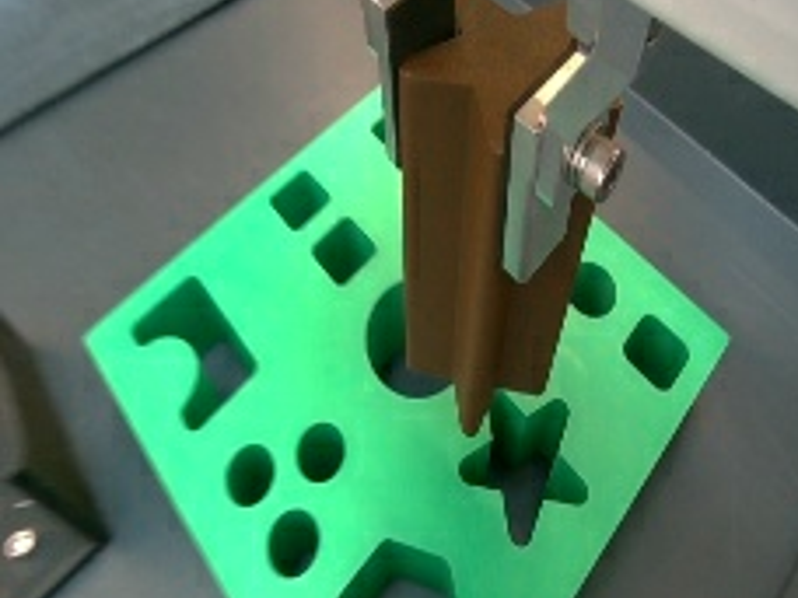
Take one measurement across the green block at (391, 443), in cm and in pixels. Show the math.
Real span ≈ 24.6 cm
Endpoints: (142, 288), (590, 568)
Span in pixels = √((590 − 142)² + (568 − 288)²) = 528 px
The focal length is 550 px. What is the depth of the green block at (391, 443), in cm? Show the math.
Distance from the camera = focal length × real span / span in pixels = 550 × 24.6 / 528 = 25.6 cm
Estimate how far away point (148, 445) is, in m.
0.25
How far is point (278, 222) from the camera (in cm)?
30.8
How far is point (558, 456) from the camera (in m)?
0.25
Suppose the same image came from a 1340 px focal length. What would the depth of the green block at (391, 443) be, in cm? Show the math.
Distance from the camera = focal length × real span / span in pixels = 1340 × 24.6 / 528 = 62.4 cm
